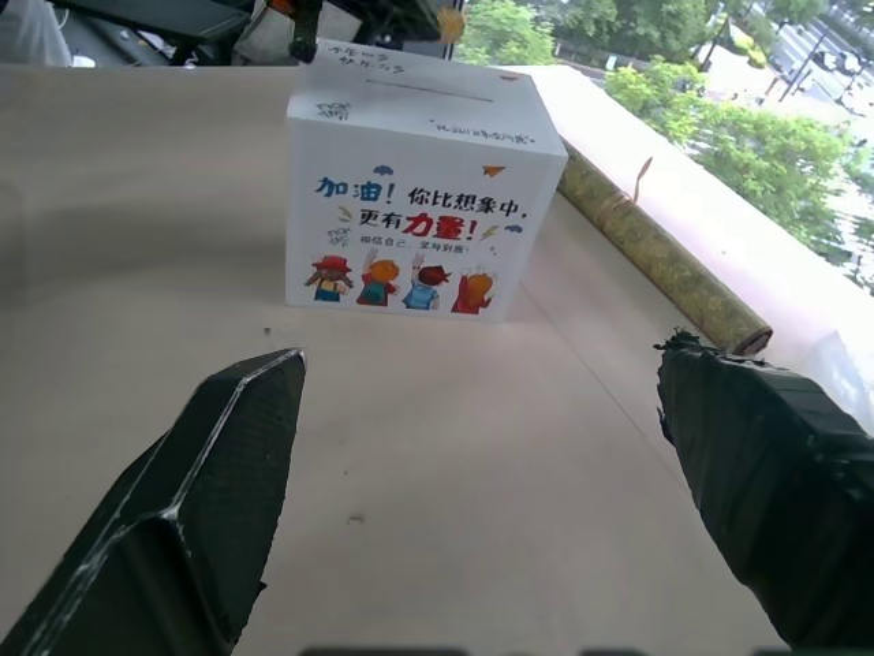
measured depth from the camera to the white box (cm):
33.7
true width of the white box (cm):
16.9
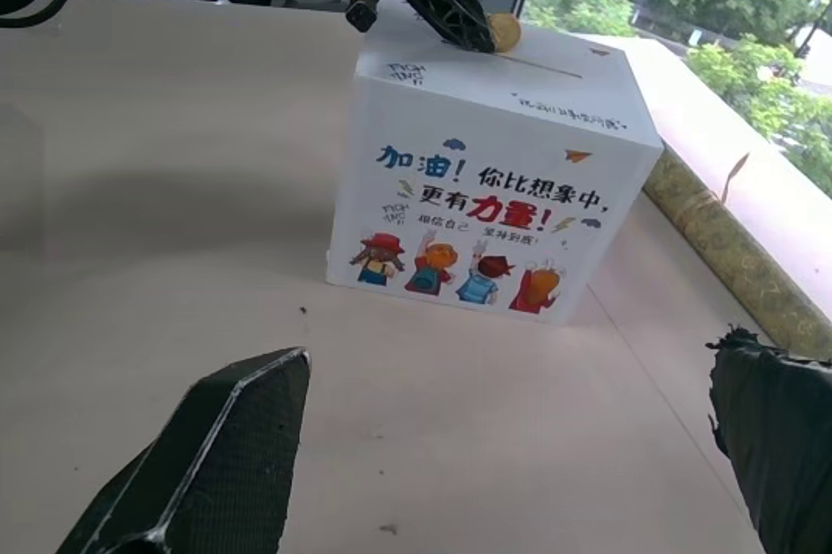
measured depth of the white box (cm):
35.7
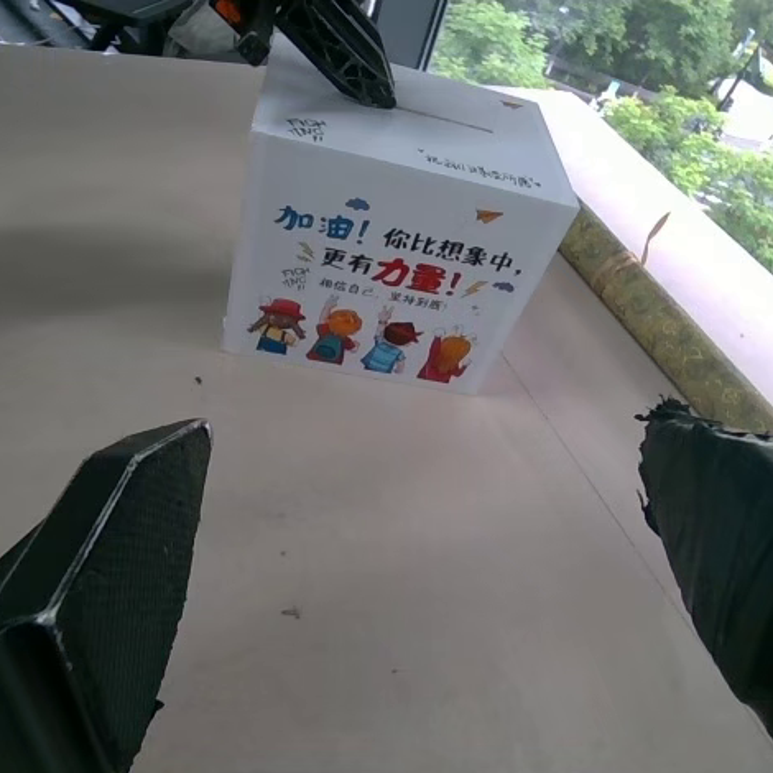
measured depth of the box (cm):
35.5
